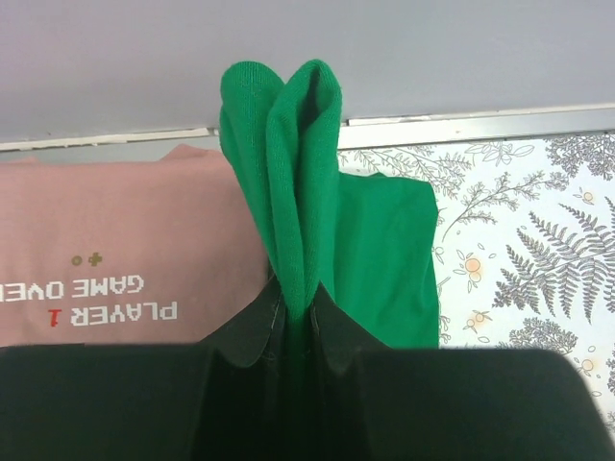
further back: the green t-shirt at <317, 192> or the point at <460, 325>: point at <460, 325>
measured depth of the pink t-shirt at <116, 241> (m): 0.286
the point at <509, 79> depth value (m): 0.296
the floral covering at <519, 221> → the pink t-shirt at <116, 241> length (m): 0.331
measured distance the green t-shirt at <317, 192> to the point at <401, 80> (m): 0.211
range to the floral covering at <519, 221> (m): 0.322
the point at <248, 148> depth from viewpoint (m): 0.119
the point at <530, 272> camera distance (m): 0.315
